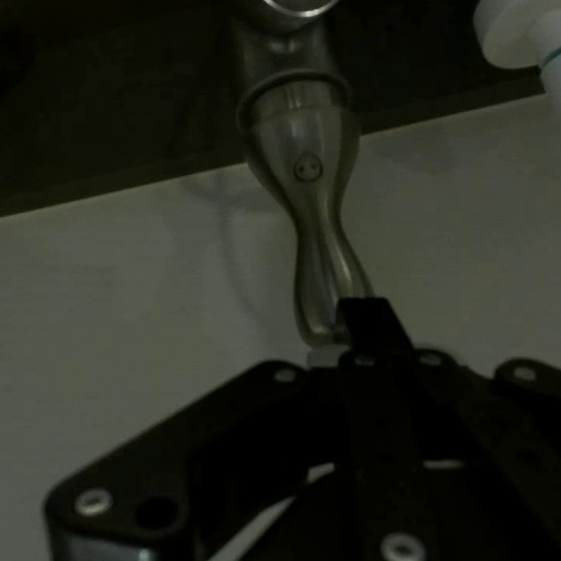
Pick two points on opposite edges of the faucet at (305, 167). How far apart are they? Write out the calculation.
Physical span ≈ 3.9 cm
Endpoints: (256, 176), (354, 160)
Span in the image = √((354 - 256)² + (176 - 160)²) = 99 px
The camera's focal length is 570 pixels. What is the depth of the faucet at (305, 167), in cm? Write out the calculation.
Distance from the camera = focal length × physical span / span in the image = 570 × 3.9 / 99 = 22.5 cm
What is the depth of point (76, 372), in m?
0.351
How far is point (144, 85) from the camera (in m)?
0.352
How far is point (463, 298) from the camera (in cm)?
33.5
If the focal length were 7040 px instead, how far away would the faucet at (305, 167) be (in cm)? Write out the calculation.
Distance from the camera = focal length × physical span / span in the image = 7040 × 3.9 / 99 = 277.3 cm
